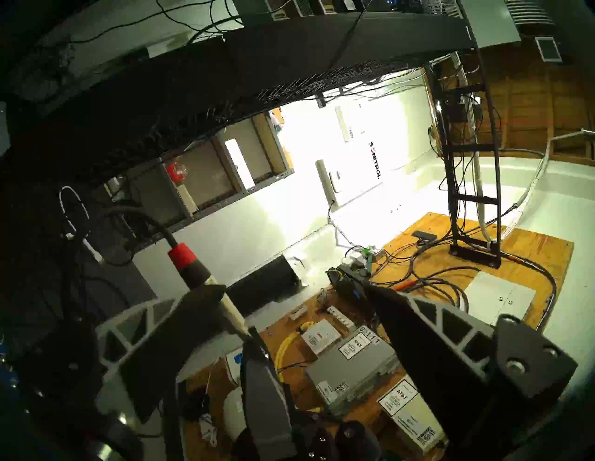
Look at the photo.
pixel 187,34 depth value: 131 centimeters.
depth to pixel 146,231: 139 centimeters.
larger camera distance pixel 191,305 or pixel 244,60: Pixel 244,60.
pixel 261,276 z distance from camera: 173 centimeters.
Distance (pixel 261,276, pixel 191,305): 169 centimeters.
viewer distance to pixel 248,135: 167 centimeters.
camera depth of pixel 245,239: 185 centimeters.
